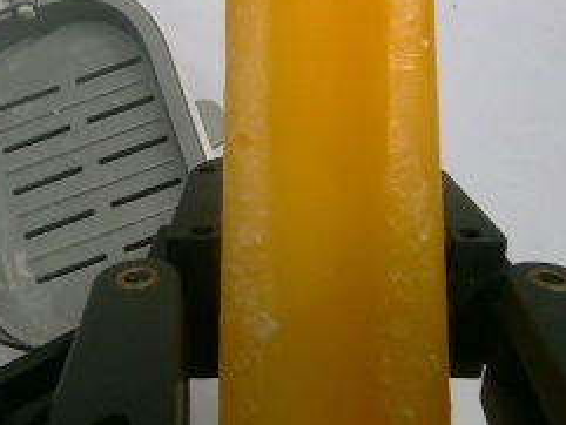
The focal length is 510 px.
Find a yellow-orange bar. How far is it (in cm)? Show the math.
Position in the image: (334, 407)
Opposite edges: (224, 211), (440, 211)
Span in pixels = 440 − 224 = 216 px
Real span ≈ 3.2 cm
Distance = focal length × real span / span in pixels = 510 × 3.2 / 216 = 7.6 cm
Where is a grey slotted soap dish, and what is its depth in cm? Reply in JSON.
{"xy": [59, 135], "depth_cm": 18.0}
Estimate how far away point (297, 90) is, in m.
0.07
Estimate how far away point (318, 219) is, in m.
0.07
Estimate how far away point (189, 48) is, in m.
0.24
